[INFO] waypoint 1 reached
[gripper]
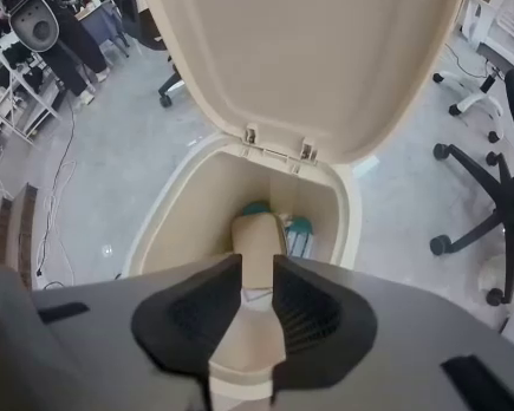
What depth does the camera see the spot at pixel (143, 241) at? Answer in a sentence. The camera is separated from the spot at pixel (143, 241) by 185mm.
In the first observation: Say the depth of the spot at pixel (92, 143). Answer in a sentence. The spot at pixel (92, 143) is at a depth of 871mm.
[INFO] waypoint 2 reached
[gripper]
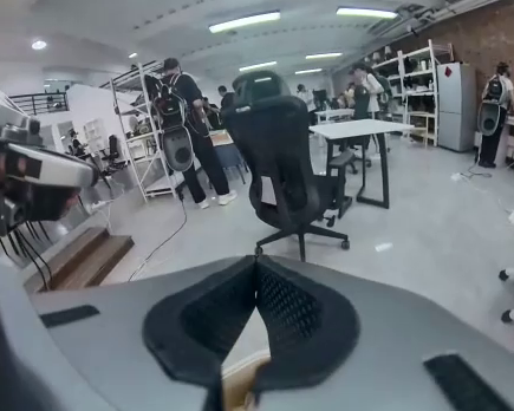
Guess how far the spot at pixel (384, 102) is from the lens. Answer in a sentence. In camera coordinates, the spot at pixel (384, 102) has a depth of 1997mm.
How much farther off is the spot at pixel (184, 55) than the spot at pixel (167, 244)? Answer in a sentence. From the viewpoint, the spot at pixel (184, 55) is farther than the spot at pixel (167, 244) by approximately 1630mm.
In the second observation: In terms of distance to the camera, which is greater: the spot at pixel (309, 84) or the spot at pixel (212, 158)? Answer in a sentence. Of the spot at pixel (309, 84) and the spot at pixel (212, 158), the camera is farther from the spot at pixel (309, 84).
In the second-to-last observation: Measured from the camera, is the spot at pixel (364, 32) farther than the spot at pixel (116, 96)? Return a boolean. false
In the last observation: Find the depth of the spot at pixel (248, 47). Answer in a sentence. The distance from the camera to the spot at pixel (248, 47) comes out to 3556mm.
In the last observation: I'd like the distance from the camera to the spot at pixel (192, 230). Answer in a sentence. The distance from the camera to the spot at pixel (192, 230) comes out to 1803mm.
